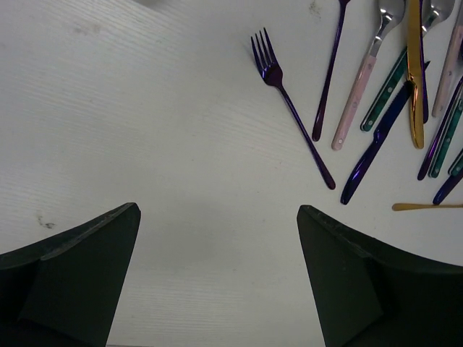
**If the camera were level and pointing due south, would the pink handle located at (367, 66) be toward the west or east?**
west

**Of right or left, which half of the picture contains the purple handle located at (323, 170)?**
right

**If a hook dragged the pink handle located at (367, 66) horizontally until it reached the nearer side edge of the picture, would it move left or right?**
right

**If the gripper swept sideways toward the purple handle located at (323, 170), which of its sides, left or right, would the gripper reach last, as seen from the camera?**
right

